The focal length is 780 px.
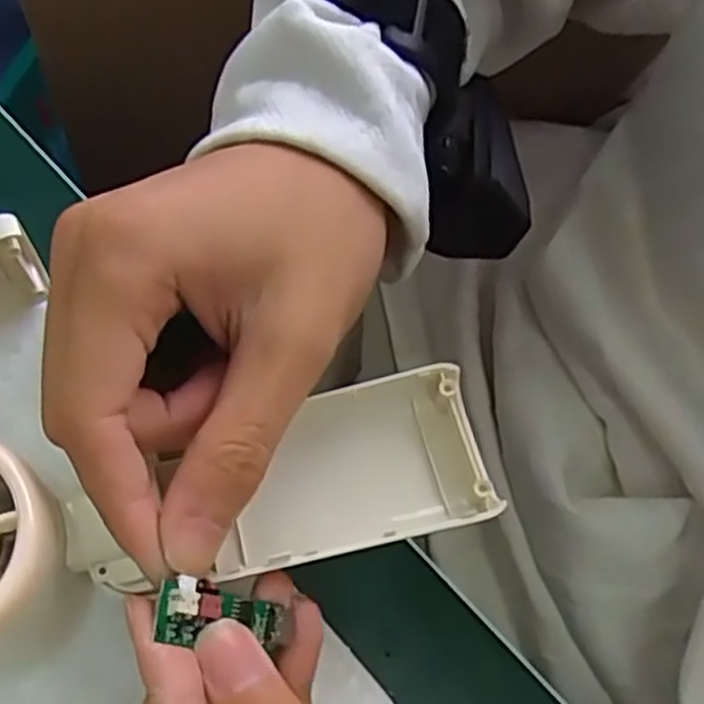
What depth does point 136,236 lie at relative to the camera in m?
0.177

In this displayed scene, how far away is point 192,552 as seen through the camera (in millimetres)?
178

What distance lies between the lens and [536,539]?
1.099 ft

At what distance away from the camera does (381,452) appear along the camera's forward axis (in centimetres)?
21.5

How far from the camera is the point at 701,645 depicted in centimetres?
29.7

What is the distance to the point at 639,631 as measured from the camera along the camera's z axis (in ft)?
1.091

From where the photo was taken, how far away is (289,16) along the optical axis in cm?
23.2

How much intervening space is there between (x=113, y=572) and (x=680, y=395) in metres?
0.226

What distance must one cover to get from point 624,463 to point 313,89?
0.208 m

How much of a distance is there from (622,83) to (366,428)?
10.42 inches

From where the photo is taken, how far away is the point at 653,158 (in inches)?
12.72

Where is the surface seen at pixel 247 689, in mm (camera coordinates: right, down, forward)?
(-25, 79, 174)

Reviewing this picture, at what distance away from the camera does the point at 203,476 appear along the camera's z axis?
181 millimetres

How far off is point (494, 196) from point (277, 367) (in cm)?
11.3

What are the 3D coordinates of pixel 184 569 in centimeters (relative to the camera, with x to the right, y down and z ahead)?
(-4.0, 5.2, 17.7)

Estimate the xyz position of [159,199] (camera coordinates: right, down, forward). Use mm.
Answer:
(-46, -35, 183)
